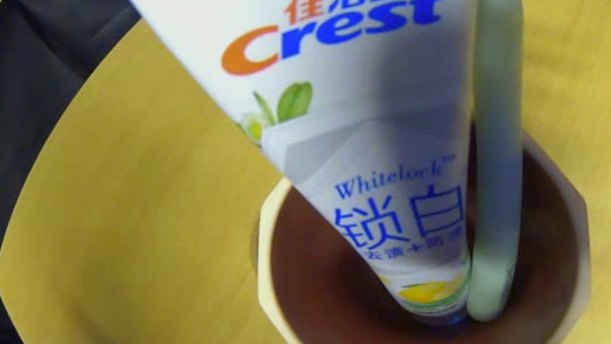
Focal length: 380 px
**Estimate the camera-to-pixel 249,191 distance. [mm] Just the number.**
293

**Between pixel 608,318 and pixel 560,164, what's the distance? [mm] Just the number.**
121

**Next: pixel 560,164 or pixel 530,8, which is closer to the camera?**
pixel 560,164

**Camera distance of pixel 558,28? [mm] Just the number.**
241

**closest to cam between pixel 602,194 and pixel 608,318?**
pixel 608,318

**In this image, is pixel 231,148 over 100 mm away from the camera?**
yes

